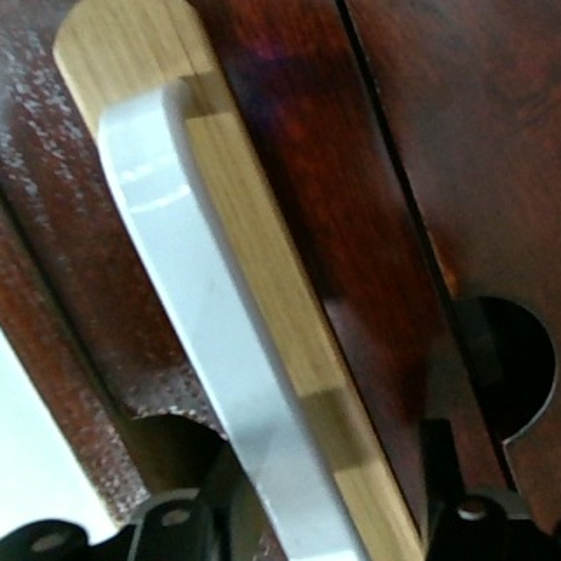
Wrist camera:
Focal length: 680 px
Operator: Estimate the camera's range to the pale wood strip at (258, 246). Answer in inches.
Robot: 5.7
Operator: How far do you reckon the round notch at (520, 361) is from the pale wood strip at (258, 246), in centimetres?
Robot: 7.1
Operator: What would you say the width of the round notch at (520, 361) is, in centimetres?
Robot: 2.2
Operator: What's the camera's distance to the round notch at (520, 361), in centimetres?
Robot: 16.7
